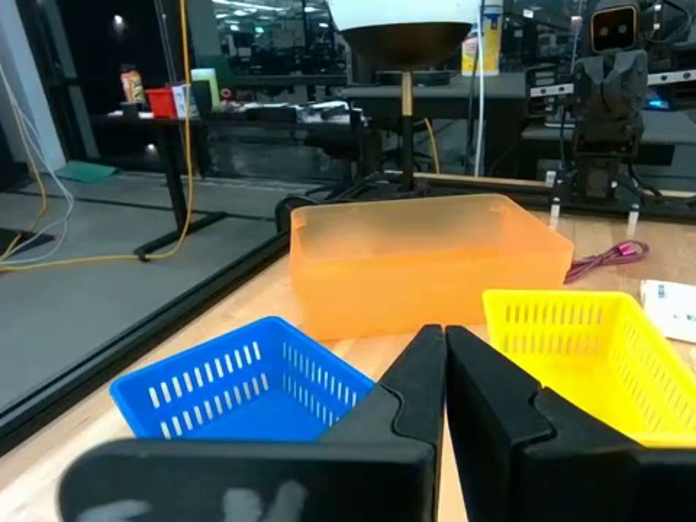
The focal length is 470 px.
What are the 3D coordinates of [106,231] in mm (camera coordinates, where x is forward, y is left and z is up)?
(3345, 1635, 201)

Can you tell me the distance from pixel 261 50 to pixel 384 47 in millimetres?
3589

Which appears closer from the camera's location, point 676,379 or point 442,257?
point 676,379

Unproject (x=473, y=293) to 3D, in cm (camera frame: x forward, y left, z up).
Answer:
(40.5, -11.1, -2.9)

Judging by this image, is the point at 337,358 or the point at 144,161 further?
the point at 144,161

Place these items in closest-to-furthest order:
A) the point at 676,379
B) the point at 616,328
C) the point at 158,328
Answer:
the point at 676,379 → the point at 616,328 → the point at 158,328

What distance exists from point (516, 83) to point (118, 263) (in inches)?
97.88

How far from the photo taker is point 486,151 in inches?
41.72

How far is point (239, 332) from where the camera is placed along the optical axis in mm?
327

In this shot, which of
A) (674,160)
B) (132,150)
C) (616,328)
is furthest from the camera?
(132,150)

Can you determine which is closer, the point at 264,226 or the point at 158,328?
the point at 158,328

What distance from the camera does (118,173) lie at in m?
4.906

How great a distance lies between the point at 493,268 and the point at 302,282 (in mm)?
163

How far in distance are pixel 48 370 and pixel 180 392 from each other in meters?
1.920

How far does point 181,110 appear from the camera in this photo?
7.890 feet

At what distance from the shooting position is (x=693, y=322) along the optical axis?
14.70 inches

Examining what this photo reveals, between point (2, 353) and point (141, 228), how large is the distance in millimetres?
1464

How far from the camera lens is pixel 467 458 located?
83mm

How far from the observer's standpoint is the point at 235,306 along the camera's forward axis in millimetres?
479

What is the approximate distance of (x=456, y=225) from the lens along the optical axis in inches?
22.01

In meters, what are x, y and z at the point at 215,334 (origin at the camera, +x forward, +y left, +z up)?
(0.435, 0.118, -0.066)

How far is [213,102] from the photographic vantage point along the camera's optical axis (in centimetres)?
240.8

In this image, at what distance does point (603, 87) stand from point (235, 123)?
84.19 inches
